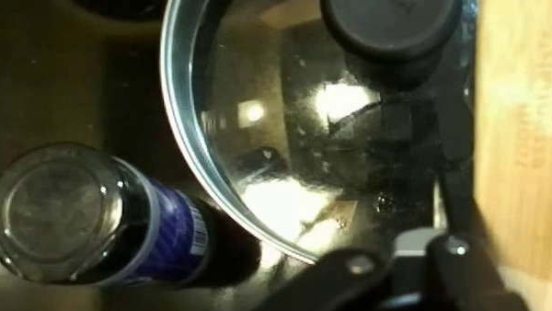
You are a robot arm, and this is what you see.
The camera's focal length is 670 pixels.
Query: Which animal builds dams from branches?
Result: The beaver
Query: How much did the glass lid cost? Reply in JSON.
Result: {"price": null, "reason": "can't tell the price from a photo"}
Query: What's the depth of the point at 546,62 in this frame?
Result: 5.1 inches
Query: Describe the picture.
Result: A close view from above shows a round glass lid with a metal rim and a black knob, beside a dark-topped bottle or jar with a blue-purple label and a piece of pale wood.
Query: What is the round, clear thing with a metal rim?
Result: A glass lid
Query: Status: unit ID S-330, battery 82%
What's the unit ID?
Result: S-330
